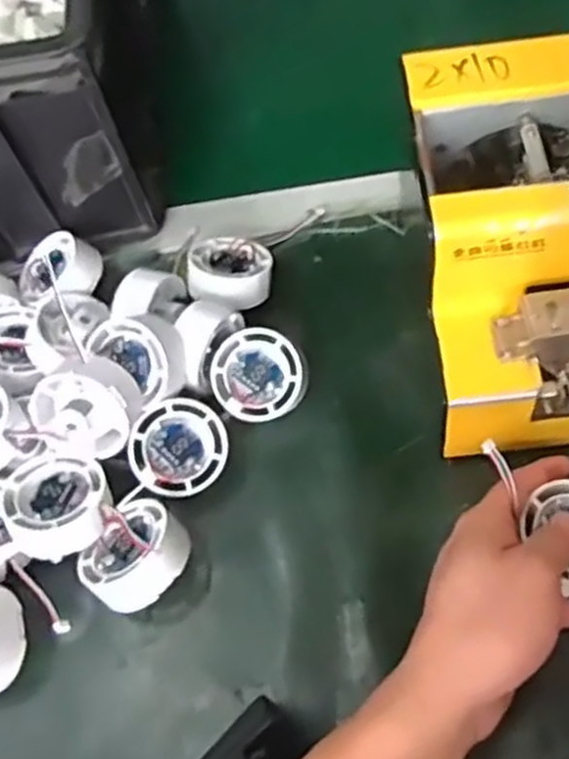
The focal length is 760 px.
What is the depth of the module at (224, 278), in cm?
50.0
